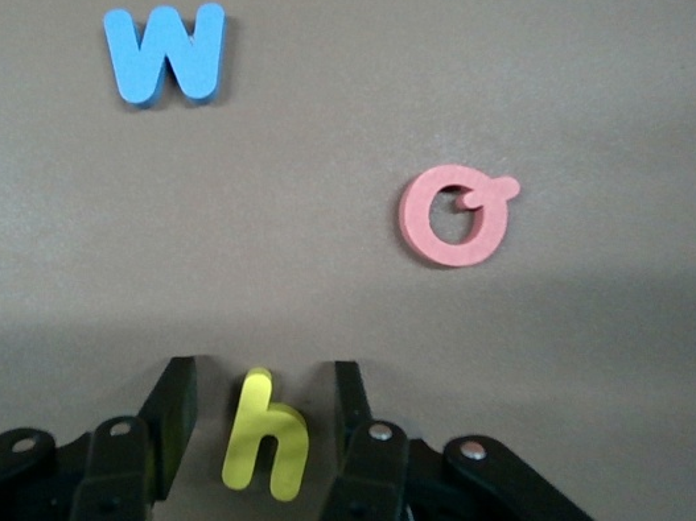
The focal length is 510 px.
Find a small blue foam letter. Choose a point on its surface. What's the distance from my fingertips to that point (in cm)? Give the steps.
Where the fingertips would meet: at (263, 403), depth ≈ 16.4 cm
Small blue foam letter: at (193, 56), depth ≈ 16.2 cm
Forward = object depth − fingertip depth = 16.2 − 16.4 = -0.2 cm
Right of the fingertips ≈ -2.2 cm
Down from the fingertips ≈ -11.1 cm
Total distance = √(forward² + right² + down²) = √((-0.2)² + (-2.2)² + (-11.1)²) = 11.3 cm
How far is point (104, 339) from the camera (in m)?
0.159
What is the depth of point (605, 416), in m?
0.162
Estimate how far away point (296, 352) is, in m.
0.160
